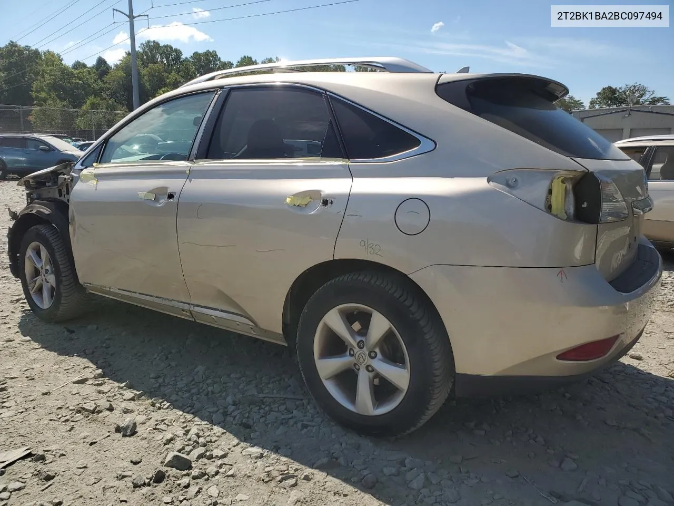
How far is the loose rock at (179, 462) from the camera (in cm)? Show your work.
Opposite edges: (165, 457), (191, 464)
Real size ~ 12.5 cm
Size in pixels = sqrt((191 - 165)**2 + (464 - 457)**2) = 27 px
Focal length ~ 520 px
Depth = focal length * real size / size in pixels = 520 * 12.5 / 27 = 240.7 cm
